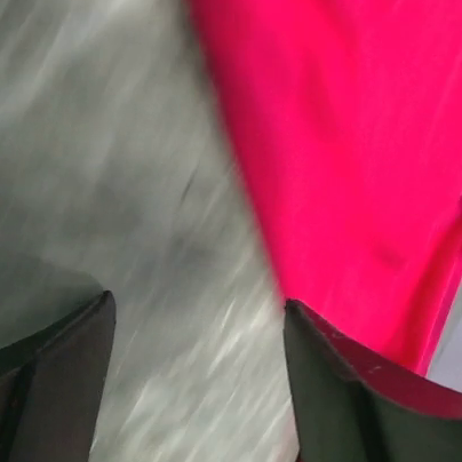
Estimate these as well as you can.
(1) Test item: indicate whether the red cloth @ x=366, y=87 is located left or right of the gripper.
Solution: right
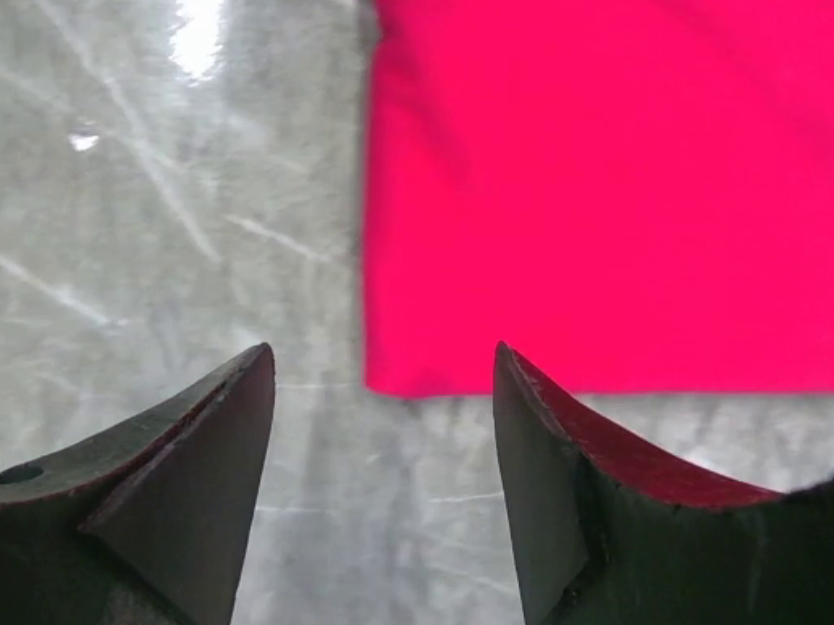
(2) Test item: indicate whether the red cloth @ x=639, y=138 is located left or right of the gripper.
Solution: right
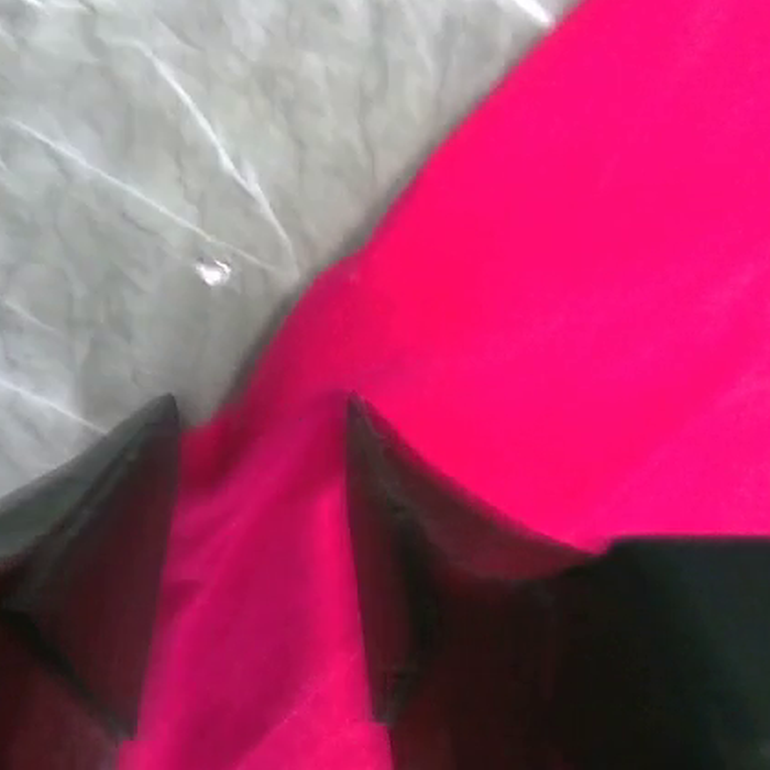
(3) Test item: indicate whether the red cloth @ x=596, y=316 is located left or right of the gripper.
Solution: right
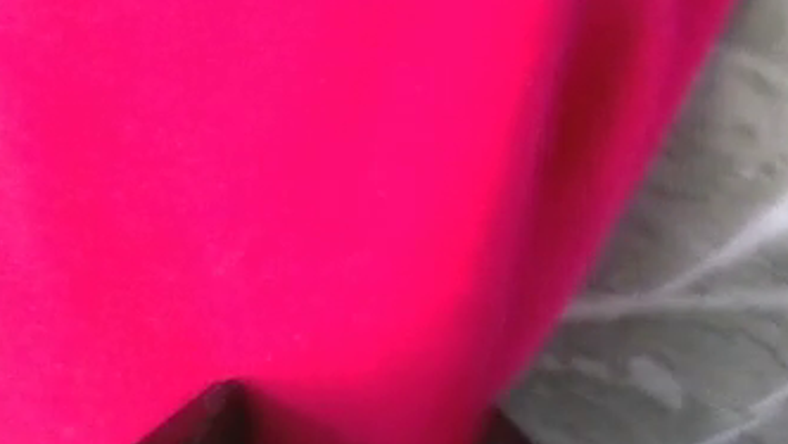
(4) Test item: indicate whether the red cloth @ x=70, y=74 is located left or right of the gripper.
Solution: left
